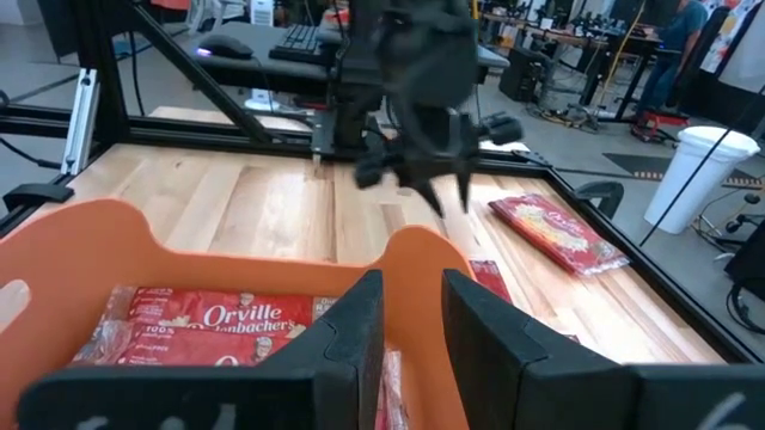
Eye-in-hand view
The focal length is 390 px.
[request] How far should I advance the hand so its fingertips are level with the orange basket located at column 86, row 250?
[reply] Along where the gripper points, the separation between its tips and the orange basket located at column 86, row 250 is 0.142 meters.
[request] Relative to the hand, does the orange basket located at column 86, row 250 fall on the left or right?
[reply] To bring the tool in line with the orange basket located at column 86, row 250, nudge it left.
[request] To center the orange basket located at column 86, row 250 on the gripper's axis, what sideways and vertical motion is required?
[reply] To line the gripper up with the orange basket located at column 86, row 250 in its own frame, it should move 0.213 meters left and 0.058 meters down.
